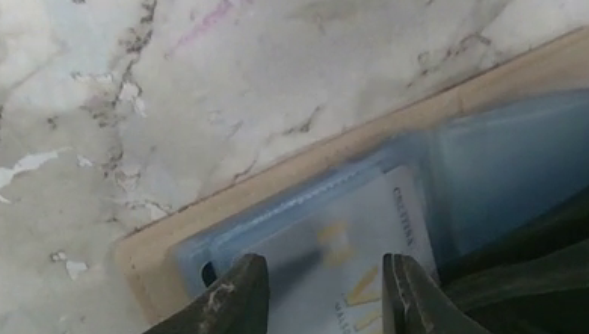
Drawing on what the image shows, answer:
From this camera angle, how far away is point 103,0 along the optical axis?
0.493 feet

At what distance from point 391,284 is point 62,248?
3.22 inches

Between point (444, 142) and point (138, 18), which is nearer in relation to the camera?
point (138, 18)

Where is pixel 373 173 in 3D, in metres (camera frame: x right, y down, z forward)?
(0.021, 0.002, 0.172)

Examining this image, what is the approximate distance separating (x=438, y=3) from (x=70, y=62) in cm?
9.6

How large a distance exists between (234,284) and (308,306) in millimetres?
56

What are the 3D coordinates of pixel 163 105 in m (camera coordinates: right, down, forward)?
(-0.031, -0.015, 0.160)

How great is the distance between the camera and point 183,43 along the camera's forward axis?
6.22 inches

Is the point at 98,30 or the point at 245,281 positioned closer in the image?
the point at 245,281

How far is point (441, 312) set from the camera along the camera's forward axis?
103 millimetres

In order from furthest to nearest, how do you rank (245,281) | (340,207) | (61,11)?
(340,207) > (61,11) > (245,281)

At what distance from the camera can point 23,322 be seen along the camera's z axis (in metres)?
0.160

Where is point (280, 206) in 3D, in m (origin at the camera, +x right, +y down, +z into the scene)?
(-0.003, 0.010, 0.167)

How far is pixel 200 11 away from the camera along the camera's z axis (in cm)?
15.8

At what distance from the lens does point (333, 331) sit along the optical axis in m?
0.175

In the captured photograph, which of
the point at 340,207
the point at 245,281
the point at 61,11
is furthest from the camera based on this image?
the point at 340,207

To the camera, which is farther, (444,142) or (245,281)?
(444,142)

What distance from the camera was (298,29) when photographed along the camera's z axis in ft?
0.548

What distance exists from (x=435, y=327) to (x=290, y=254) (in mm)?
74

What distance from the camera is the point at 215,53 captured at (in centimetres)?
16.1

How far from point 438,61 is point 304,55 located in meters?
0.040

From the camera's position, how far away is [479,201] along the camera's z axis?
0.606ft

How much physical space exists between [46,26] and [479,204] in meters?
0.120
